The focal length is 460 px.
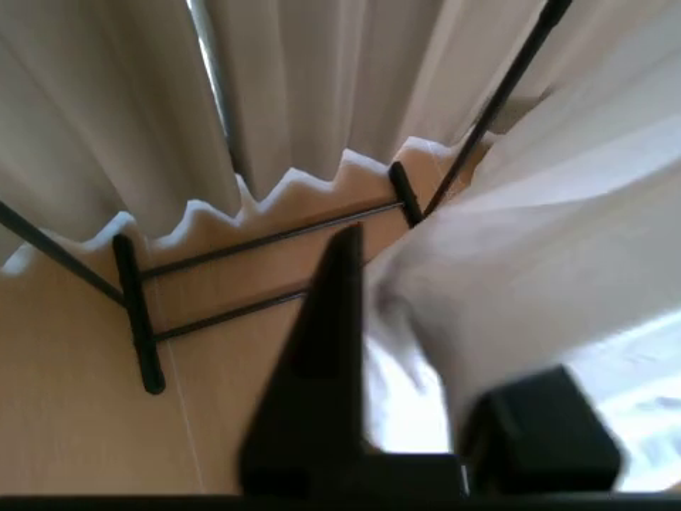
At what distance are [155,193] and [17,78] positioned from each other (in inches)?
15.12

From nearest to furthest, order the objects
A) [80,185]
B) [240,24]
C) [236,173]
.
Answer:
[240,24], [80,185], [236,173]

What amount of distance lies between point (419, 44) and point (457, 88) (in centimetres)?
27.8

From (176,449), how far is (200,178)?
2.019 feet

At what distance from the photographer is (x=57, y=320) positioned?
1139 millimetres

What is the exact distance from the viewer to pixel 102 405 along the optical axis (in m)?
1.078

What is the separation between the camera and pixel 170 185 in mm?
1084

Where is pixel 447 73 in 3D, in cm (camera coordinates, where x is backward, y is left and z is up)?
(-108.8, -25.5, 43.4)

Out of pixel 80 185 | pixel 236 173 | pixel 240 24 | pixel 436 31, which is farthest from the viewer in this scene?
pixel 236 173

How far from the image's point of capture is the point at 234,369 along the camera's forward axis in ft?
3.693

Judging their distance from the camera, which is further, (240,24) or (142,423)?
(142,423)

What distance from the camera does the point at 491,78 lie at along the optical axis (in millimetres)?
1075

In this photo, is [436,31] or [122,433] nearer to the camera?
[436,31]

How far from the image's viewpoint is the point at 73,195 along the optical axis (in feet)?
3.264

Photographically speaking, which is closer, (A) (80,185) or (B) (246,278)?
(A) (80,185)

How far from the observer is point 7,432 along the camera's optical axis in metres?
1.048

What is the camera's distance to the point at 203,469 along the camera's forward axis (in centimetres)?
104.7

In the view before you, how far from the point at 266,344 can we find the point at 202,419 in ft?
0.723

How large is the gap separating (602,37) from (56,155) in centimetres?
122.5

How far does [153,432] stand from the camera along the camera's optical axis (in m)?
1.066

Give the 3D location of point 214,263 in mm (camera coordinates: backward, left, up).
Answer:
(-1206, 319, -20)

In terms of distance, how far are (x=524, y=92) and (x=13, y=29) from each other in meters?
1.101

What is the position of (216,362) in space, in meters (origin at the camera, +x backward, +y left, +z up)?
(-1.128, 0.296, -0.257)
